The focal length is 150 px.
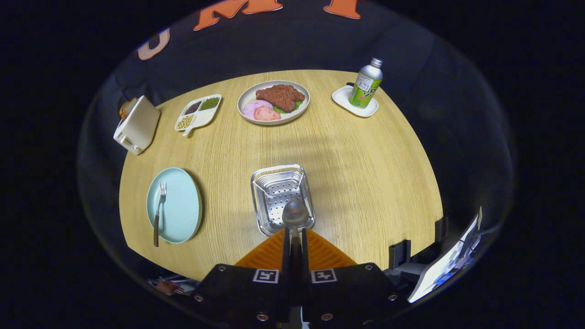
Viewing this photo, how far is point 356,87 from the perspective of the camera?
331 millimetres

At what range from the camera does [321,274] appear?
6.2cm

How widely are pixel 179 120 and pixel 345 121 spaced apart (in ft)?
1.738

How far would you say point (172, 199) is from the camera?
273mm

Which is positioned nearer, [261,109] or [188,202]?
[188,202]

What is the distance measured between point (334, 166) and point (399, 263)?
31.2 centimetres

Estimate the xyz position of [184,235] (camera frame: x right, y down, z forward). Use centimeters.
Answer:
(-25.4, 17.0, 23.8)

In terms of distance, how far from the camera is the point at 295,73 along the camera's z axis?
1.584ft

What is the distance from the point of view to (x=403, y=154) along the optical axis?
338 mm

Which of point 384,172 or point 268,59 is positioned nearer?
point 384,172

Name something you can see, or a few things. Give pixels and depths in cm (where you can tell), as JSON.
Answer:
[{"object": "spoon", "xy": [295, 214]}, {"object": "light blue plate", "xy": [182, 207], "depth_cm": 26.7}, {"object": "green bottle", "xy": [365, 83], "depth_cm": 29.5}, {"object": "white toaster", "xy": [136, 125]}, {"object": "fork", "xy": [158, 212]}, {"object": "wire cutlery holder", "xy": [263, 189]}]

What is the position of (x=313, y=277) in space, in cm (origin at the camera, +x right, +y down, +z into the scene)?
(0.9, 6.6, 6.0)

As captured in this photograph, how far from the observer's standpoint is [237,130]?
358 millimetres

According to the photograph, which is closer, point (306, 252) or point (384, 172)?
point (306, 252)

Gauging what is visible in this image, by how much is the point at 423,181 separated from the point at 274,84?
1.861 feet

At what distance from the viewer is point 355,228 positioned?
270 mm

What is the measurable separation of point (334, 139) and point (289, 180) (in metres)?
0.164

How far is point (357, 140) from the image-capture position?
0.348m
